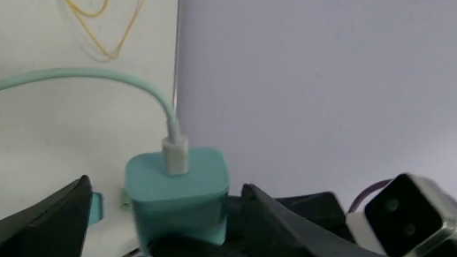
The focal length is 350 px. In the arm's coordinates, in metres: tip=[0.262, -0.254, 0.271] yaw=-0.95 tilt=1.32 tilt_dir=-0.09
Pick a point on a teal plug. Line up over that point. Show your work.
Teal plug: at (184, 205)
Spot straight below the gripper: (166, 189)
Gap right in the image ≈ -0.006 m (measured parallel to the ground, though from here the point appears right of the landing spot)
Gap up in the image ≈ -0.005 m
Image right, in the arm's axes = (cos(yaw), sin(yaw)) = (cos(-0.95), sin(-0.95)) = (0.582, -0.813)
Image up, in the arm's axes = (-sin(yaw), cos(yaw)) = (0.813, 0.582)
Move = gap right × image right + gap up × image up = -0.006 × (0.582, -0.813) + (-0.005) × (0.813, 0.582) = (-0.008, 0.002) m
New position = tip + move = (0.262, -0.254) + (-0.008, 0.002) = (0.254, -0.252) m
Distance to move = √((-0.008)² + 0.002²) = 0.008 m
Lined up before the move (within 0.02 m)? 0.008 < 0.02, so yes
